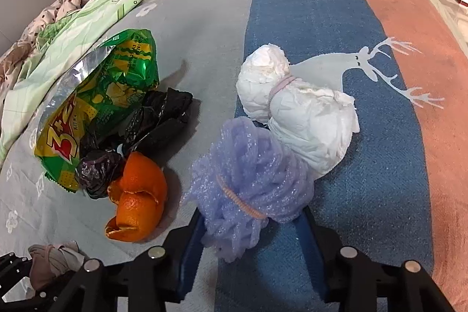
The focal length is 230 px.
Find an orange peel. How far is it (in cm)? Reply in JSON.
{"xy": [140, 192], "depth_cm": 13.7}
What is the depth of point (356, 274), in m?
0.06
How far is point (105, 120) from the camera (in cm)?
19.2
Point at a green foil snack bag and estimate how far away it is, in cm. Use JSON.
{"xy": [119, 70], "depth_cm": 16.2}
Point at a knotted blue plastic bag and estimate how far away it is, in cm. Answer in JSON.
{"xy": [251, 179], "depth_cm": 10.1}
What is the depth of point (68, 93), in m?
0.12
